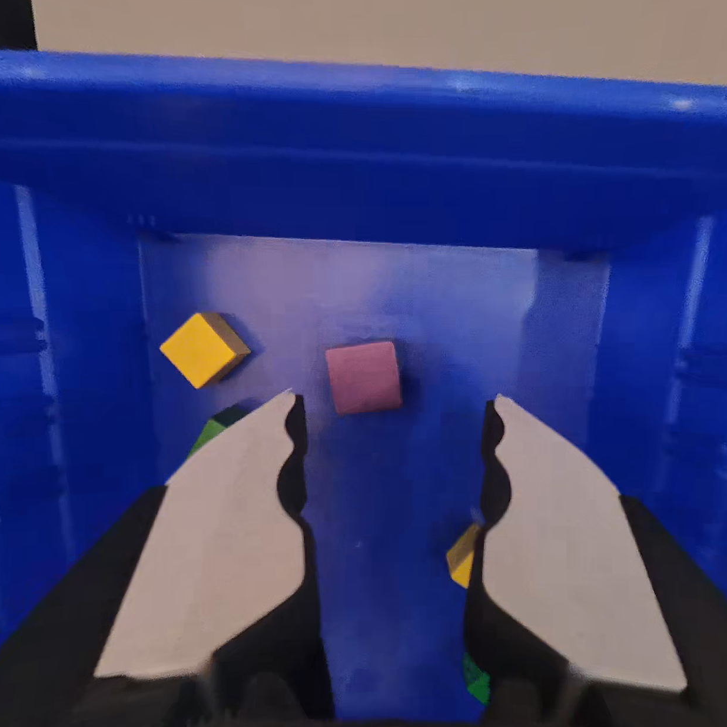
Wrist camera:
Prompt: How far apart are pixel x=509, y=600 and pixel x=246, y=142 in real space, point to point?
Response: Roughly 108 mm in a straight line.

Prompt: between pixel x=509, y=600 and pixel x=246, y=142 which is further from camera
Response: Farther: pixel x=246, y=142

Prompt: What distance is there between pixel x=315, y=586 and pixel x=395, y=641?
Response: About 167 mm apart.

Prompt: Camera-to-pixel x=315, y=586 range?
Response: Roughly 72 mm.

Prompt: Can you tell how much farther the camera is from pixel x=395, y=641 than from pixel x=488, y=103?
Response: 114 mm.

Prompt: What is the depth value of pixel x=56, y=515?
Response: That's 156 mm.

